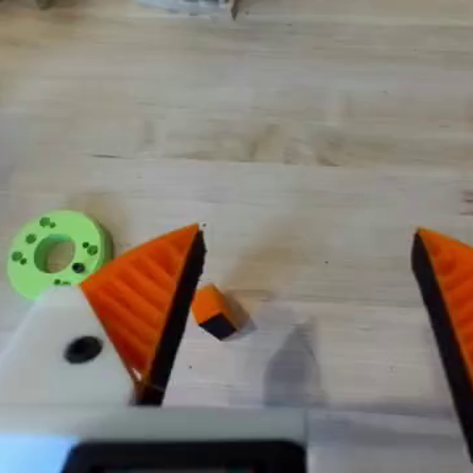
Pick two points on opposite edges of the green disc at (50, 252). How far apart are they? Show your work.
Physical size ≈ 9.2 cm
Edge pixels: (6, 268), (107, 232)
Apparent size = √((107 - 6)² + (268 - 232)²) = 107 px
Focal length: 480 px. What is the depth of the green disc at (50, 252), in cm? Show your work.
Distance from the camera = focal length × physical size / apparent size = 480 × 9.2 / 107 = 41.3 cm
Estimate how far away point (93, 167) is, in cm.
48.5
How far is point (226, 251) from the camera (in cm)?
44.7
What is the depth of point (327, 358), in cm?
40.9
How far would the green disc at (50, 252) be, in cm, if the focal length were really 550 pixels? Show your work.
Distance from the camera = focal length × physical size / apparent size = 550 × 9.2 / 107 = 47.3 cm
